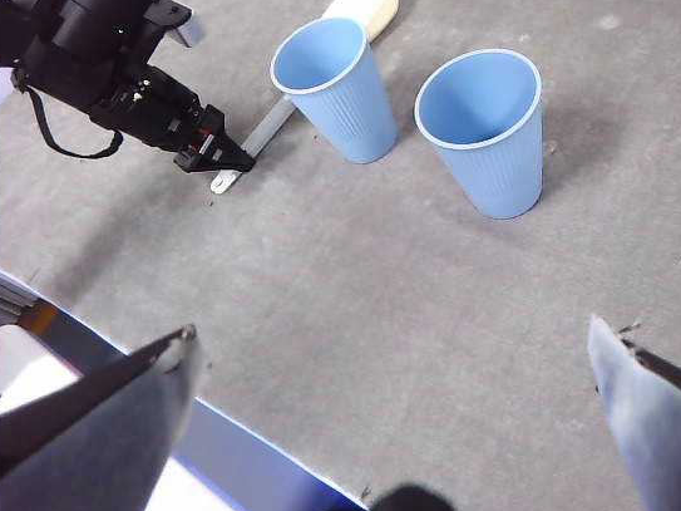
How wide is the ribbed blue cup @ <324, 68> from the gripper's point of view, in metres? 0.071 m
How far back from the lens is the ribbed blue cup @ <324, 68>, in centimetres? 48.1 cm
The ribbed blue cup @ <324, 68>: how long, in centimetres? 12.1 cm
